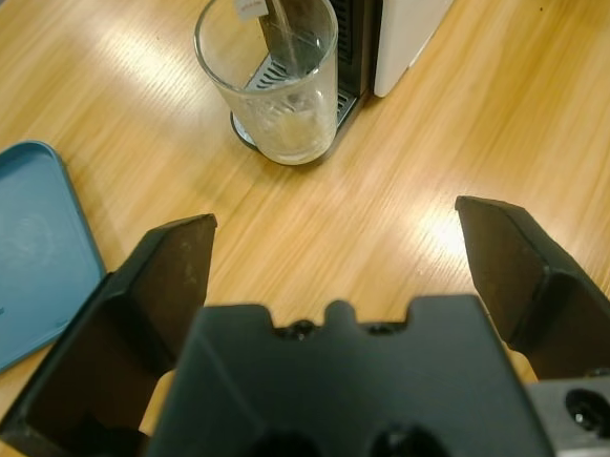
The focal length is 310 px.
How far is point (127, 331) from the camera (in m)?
0.07
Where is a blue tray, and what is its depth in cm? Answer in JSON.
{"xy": [49, 268], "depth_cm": 24.3}
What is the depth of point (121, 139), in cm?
26.8
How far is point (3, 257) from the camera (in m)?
0.25
